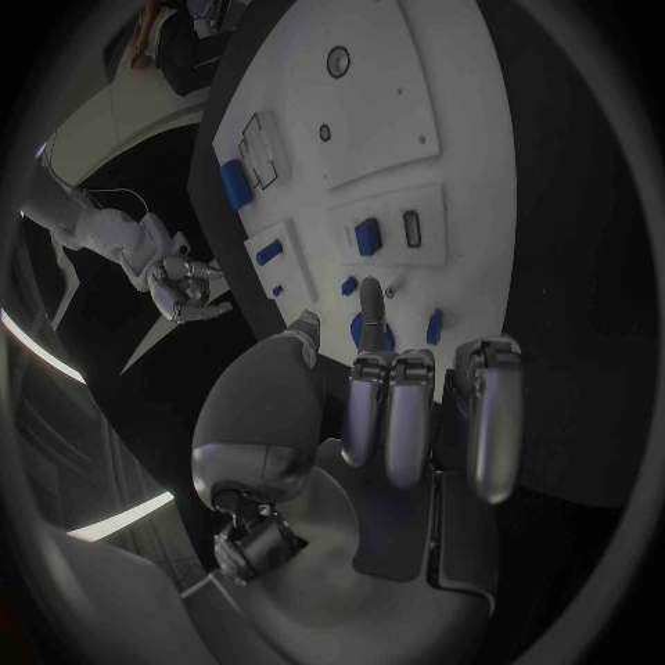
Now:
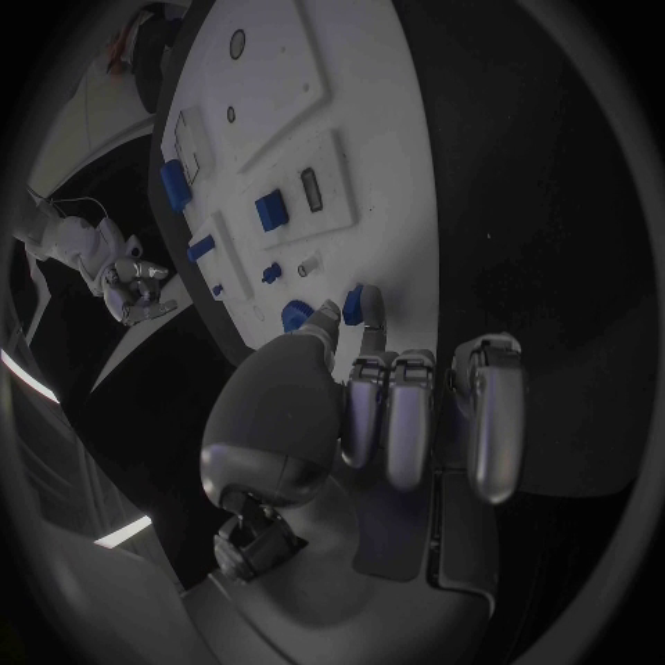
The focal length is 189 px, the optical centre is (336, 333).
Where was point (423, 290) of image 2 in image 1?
[491, 323]
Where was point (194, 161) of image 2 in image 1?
[271, 168]
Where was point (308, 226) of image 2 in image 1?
[401, 257]
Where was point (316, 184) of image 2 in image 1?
[418, 226]
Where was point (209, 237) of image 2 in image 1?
[277, 242]
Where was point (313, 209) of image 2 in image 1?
[410, 245]
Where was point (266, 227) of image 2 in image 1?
[363, 252]
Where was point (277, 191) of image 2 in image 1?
[374, 221]
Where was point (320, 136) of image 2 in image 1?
[429, 187]
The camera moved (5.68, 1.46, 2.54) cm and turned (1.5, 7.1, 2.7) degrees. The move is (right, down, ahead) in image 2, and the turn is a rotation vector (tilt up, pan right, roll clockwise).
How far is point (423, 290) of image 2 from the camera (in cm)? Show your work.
Same point in image 1: (491, 323)
Lens distortion: too large to triangulate
Depth by eye ≈ 12.0 cm
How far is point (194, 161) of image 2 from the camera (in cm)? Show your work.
Same point in image 1: (271, 168)
Lens distortion: too large to triangulate
Depth by eye ≈ 14.1 cm
